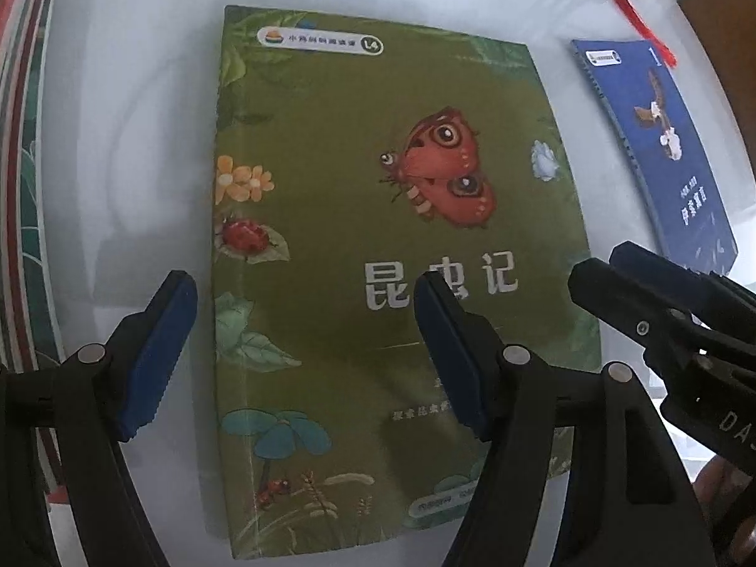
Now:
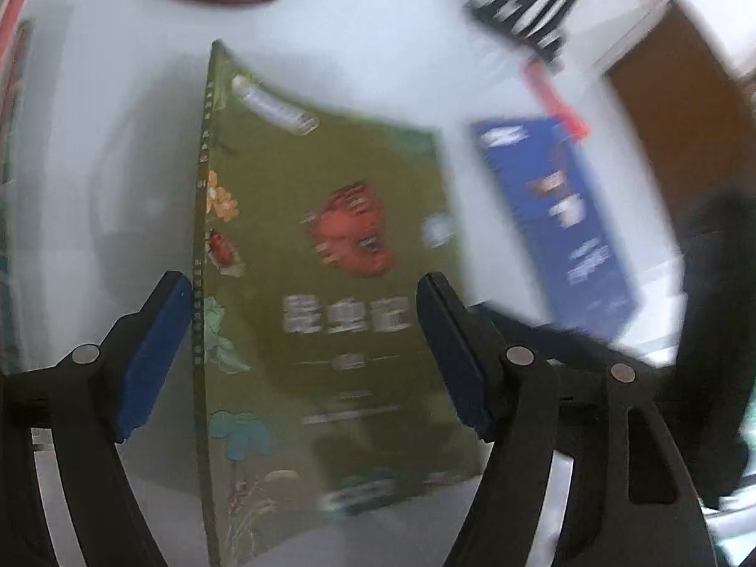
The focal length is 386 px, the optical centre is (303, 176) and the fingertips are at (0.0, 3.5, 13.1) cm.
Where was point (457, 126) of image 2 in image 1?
[549, 45]
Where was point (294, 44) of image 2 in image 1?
out of view
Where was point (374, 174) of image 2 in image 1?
[465, 97]
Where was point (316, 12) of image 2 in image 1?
out of view
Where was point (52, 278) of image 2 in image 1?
[91, 251]
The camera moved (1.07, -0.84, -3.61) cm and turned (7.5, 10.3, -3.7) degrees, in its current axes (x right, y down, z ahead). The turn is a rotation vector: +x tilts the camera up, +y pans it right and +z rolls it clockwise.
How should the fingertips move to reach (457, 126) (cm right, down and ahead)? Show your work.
Same point in image 1: (549, 45)
Lens distortion: too large to triangulate
Depth ≈ 28.1 cm
Right of the camera ≈ 11.9 cm
Down from the camera ≈ -3.8 cm
From the fingertips = (right, down, depth) − fingertips = (11.9, -3.8, 28.1) − (0.0, 3.5, 13.1) = (11.9, -7.3, 15.0) cm
Between the fingers? no
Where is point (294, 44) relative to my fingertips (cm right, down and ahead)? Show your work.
Same point in image 1: out of view, so can't triangulate
Depth ≈ 25.9 cm
Right of the camera ≈ -0.7 cm
Down from the camera ≈ -9.3 cm
From the fingertips = (right, down, depth) − fingertips = (-0.7, -9.3, 25.9) − (0.0, 3.5, 13.1) = (-0.7, -12.8, 12.8) cm
Between the fingers? no
